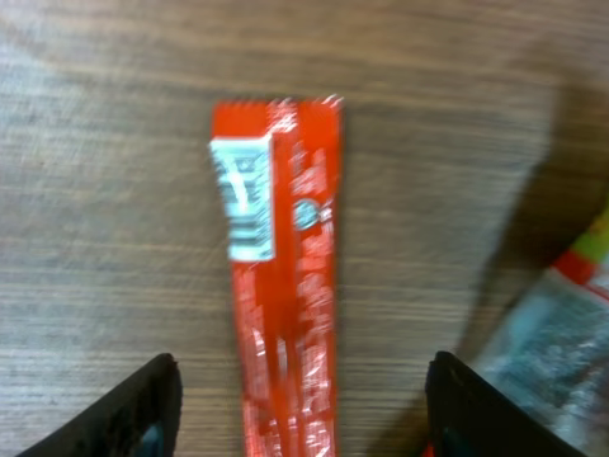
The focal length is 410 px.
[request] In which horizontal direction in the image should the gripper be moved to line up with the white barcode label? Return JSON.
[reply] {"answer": "left"}
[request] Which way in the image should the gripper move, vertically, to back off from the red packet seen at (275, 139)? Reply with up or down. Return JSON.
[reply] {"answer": "down"}
